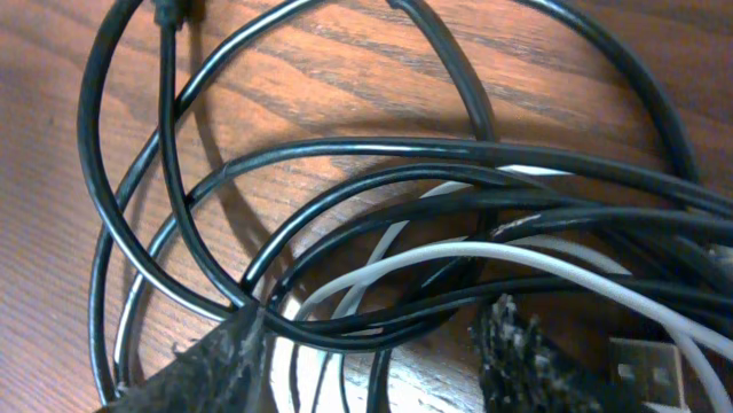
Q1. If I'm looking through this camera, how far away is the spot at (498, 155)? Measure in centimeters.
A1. 8.9 centimeters.

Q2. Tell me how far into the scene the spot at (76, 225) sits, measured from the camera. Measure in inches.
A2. About 5.9 inches from the camera.

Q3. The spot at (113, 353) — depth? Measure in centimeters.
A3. The camera is 13.4 centimeters from the spot at (113, 353).

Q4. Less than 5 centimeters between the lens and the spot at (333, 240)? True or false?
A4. False.

